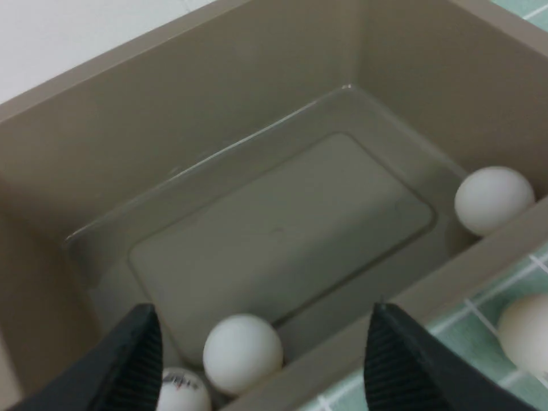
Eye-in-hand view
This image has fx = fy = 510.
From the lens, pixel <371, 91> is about 37 cm away.
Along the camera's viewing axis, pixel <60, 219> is 31 cm out.
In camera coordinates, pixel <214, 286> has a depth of 29 cm.
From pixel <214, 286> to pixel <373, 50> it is 18 cm.
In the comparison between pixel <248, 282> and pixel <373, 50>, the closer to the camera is pixel <248, 282>.
